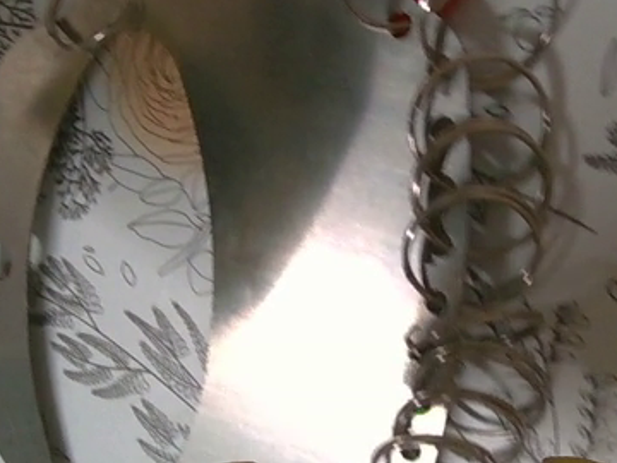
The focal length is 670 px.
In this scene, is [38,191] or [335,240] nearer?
[335,240]

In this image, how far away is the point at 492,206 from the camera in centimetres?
11.3

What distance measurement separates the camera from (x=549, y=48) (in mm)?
106

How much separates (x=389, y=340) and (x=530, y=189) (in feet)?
0.12

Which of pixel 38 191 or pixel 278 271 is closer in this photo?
pixel 278 271

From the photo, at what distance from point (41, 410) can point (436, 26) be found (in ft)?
0.43

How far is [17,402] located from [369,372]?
9.9cm

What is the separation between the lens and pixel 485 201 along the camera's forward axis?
0.368ft

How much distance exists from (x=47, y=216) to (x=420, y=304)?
94mm

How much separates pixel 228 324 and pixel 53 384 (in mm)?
56

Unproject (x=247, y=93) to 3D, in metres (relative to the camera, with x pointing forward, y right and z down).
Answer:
(0.133, -0.012, -0.027)

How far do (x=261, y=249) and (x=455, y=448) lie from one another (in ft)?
0.17

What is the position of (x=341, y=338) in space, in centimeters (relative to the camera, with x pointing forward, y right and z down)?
(12.8, 0.7, 2.1)

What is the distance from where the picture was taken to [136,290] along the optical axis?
15.4cm

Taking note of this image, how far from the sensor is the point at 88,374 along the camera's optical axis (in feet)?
0.54

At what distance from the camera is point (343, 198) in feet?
0.41

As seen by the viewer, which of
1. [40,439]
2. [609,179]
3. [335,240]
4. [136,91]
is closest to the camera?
[609,179]

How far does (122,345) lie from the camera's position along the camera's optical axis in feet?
0.52

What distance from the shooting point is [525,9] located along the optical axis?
0.11 meters

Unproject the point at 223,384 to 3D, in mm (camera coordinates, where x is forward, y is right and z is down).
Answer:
(144, -18, 32)

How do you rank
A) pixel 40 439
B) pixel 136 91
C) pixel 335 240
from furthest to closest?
pixel 40 439
pixel 136 91
pixel 335 240

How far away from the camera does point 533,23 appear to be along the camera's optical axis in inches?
4.18
